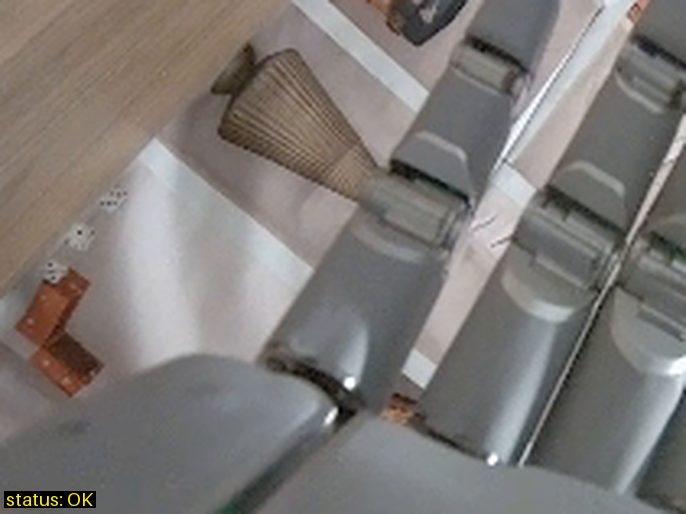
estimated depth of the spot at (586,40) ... 0.578 m
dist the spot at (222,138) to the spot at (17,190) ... 0.134 m
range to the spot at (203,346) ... 0.544 m
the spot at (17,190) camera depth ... 0.473 m
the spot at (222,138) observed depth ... 0.568 m
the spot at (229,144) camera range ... 0.568 m
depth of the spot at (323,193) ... 0.561 m
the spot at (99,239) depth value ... 0.551 m
